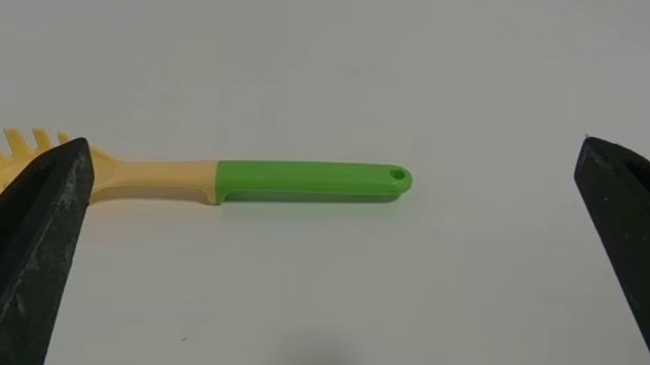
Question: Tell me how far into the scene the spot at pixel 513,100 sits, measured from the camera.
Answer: Approximately 32.6 cm.

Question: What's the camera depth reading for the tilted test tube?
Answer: There isn't a tilted test tube in this view.

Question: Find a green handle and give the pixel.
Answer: 308,180

